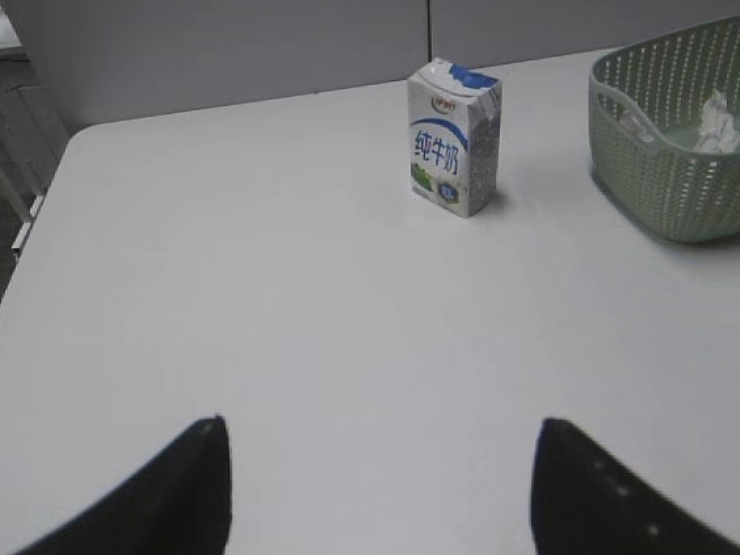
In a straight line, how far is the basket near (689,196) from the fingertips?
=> approximately 0.369 metres
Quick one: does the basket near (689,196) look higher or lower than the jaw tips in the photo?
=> higher
